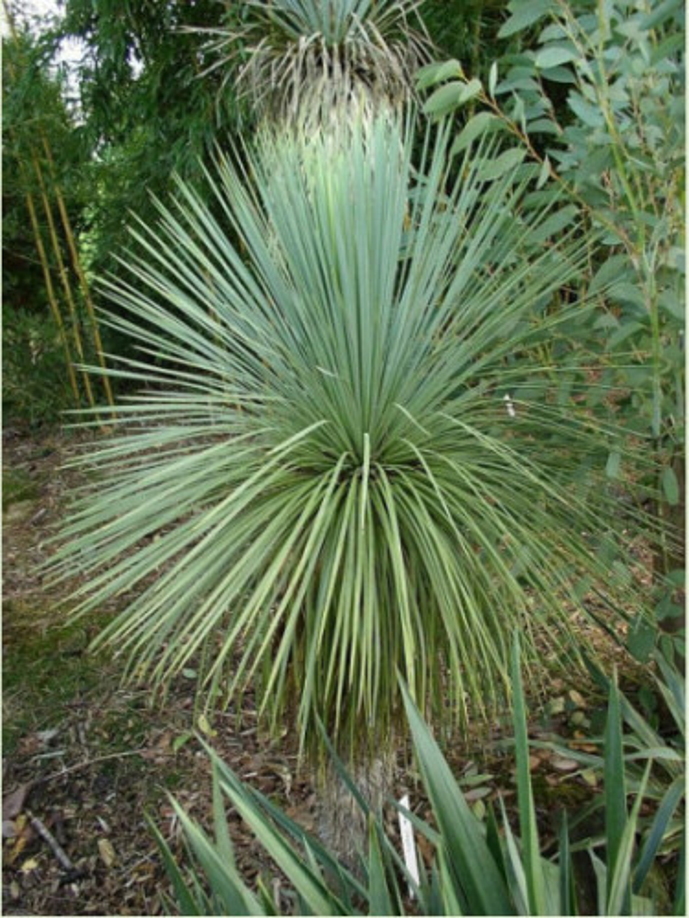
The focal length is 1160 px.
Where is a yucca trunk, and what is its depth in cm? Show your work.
Location: (348, 808)
Opposite edges: (333, 850), (390, 737)
Span in pixels = √((390 − 333)² + (850 − 737)²) = 127 px
True span ≈ 20.3 cm
Distance from the camera = focal length × true span ÷ span in pixels = 1160 × 20.3 ÷ 127 = 185.4 cm
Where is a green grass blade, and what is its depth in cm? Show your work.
Location: (614, 788)
Opposite edges: (609, 902), (614, 682)
Span in pixels = √((614 − 609)² + (902 − 682)²) = 220 px
True span ≈ 27.9 cm
Distance from the camera = focal length × true span ÷ span in pixels = 1160 × 27.9 ÷ 220 = 147.1 cm
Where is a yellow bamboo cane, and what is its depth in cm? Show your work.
Location: (79, 272)
Opposite edges: (43, 134), (112, 404)
Span in pixels = √((112 − 43)² + (404 − 134)²) = 279 px
True span ≈ 100.1 cm
Distance from the camera = focal length × true span ÷ span in pixels = 1160 × 100.1 ÷ 279 = 416.2 cm
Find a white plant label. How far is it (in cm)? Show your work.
Location: (408, 841)
Opposite edges: (403, 797), (412, 895)
Span in pixels = √((412 − 403)² + (895 − 797)²) = 98 px
True span ≈ 14.0 cm
Distance from the camera = focal length × true span ÷ span in pixels = 1160 × 14.0 ÷ 98 = 165.7 cm
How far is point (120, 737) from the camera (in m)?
2.462
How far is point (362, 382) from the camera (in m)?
1.779
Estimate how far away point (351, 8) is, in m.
2.705
